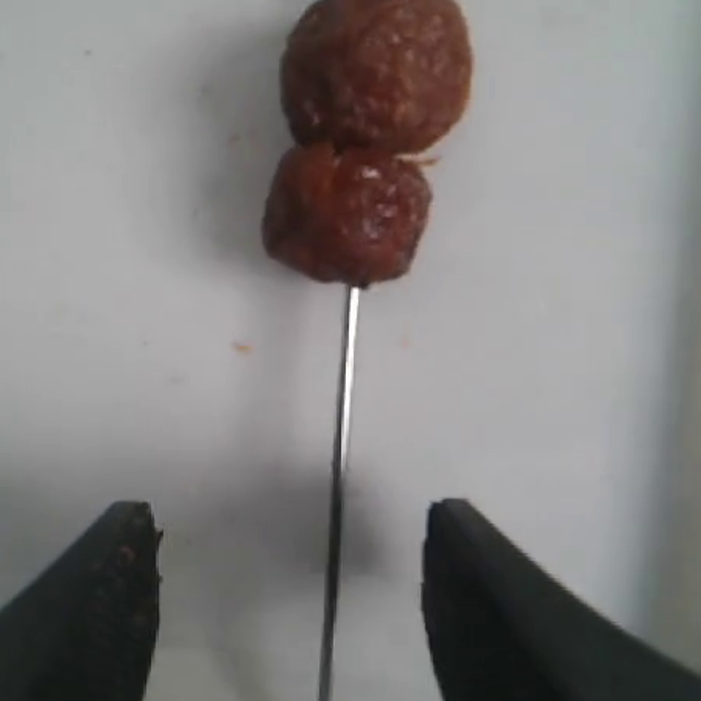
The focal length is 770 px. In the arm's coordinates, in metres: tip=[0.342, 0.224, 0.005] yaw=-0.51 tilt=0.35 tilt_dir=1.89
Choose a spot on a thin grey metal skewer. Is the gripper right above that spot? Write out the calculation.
Thin grey metal skewer: at (351, 318)
Where the gripper would land: (322, 511)
Gap right in the image ~ 0.005 m
Gap up in the image ~ 0.036 m
Image right, in the arm's axes = (cos(yaw), sin(yaw)) = (cos(-0.51), sin(-0.51)) = (0.873, -0.488)
Image up, in the arm's axes = (-sin(yaw), cos(yaw)) = (0.488, 0.873)
Move = gap right * image right + gap up * image up = 0.005 * (0.873, -0.488) + 0.036 * (0.488, 0.873) = (0.022, 0.029) m
Goal = tip + move = (0.342, 0.224) + (0.022, 0.029) = (0.364, 0.253) m
Length of the move = sqrt(0.022**2 + 0.029**2) = 0.036 m
Lined up (within 0.02 m)? 0.036 >= 0.02, so no
